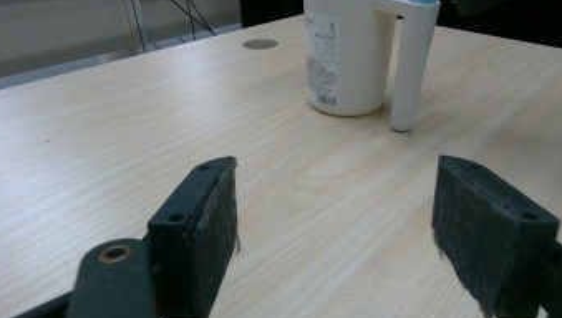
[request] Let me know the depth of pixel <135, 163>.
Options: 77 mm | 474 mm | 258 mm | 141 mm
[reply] 258 mm
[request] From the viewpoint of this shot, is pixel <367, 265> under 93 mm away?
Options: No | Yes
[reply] No
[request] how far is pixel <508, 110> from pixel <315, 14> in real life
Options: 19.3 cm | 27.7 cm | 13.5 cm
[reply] 19.3 cm
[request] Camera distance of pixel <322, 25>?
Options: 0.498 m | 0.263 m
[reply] 0.263 m
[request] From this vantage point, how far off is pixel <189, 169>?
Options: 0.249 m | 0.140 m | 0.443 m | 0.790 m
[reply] 0.249 m
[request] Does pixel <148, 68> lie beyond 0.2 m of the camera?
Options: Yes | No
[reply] Yes
